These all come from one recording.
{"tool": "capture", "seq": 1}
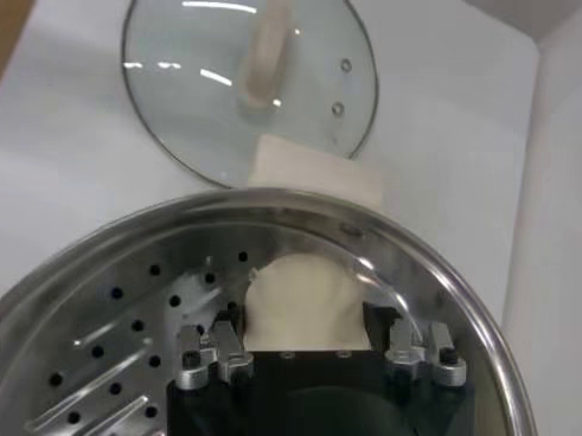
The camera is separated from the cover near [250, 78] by 39 cm.
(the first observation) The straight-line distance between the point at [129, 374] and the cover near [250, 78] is 29 cm.
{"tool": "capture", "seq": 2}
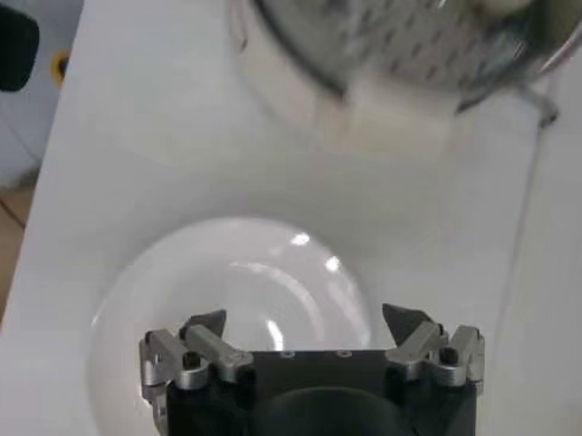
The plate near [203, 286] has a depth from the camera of 43 cm.
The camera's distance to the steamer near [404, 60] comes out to 33 cm.
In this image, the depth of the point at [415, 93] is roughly 28 cm.
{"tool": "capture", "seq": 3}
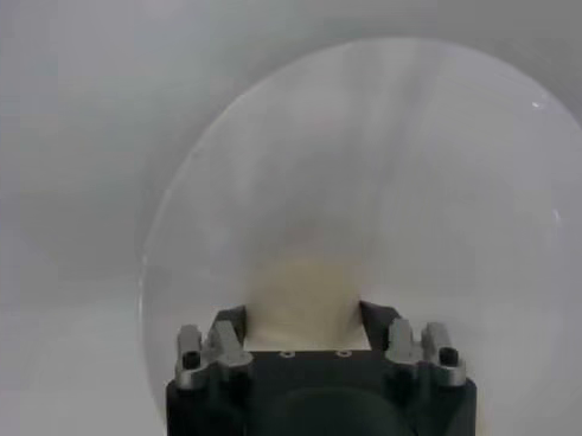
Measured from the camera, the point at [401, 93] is 23 cm away.
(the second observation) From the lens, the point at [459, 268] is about 52 cm away.
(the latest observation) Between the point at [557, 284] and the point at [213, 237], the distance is 23 cm.
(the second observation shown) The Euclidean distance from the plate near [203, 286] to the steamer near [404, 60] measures 30 cm.
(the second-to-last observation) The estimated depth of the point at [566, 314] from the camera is 55 cm.
